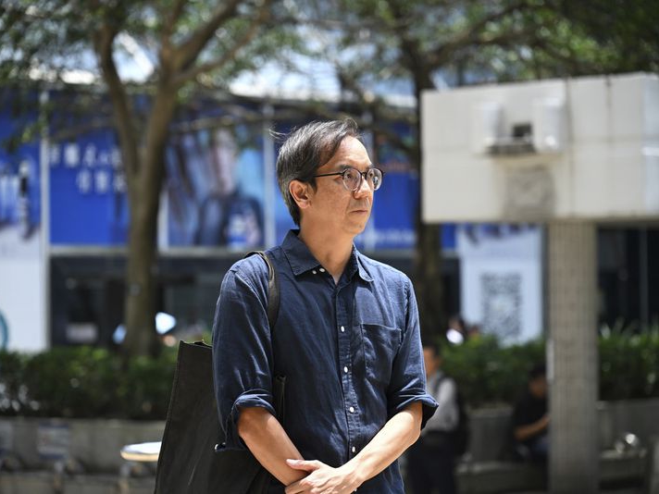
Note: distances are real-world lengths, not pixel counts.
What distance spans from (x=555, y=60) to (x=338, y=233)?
1403 centimetres

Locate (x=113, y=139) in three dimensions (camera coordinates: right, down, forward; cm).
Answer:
(-487, -243, 2860)

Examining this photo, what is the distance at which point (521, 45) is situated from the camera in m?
17.2

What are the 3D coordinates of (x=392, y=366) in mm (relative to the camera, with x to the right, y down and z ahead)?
(188, 354, 3747)

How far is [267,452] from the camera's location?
3.43 m

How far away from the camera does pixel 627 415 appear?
14345 mm

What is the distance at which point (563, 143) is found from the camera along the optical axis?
442 inches

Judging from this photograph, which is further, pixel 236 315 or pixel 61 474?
pixel 61 474

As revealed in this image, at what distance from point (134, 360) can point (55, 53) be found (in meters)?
3.80

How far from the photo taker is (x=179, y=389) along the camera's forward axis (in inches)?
148

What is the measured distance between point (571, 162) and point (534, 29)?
499 cm

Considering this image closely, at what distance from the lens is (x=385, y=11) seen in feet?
59.0

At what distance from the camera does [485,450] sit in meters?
13.4

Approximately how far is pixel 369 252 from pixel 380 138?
9834 millimetres

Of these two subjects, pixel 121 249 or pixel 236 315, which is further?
pixel 121 249

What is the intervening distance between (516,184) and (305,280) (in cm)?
801

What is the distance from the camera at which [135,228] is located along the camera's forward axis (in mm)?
15088

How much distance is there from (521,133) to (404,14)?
6.33 meters

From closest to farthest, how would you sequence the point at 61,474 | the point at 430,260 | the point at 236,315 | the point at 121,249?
the point at 236,315, the point at 61,474, the point at 430,260, the point at 121,249

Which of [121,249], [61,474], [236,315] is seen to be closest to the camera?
[236,315]

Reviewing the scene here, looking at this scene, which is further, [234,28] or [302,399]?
[234,28]

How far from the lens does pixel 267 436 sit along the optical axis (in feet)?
11.3

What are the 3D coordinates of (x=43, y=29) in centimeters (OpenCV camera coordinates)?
(-318, -242, 1411)
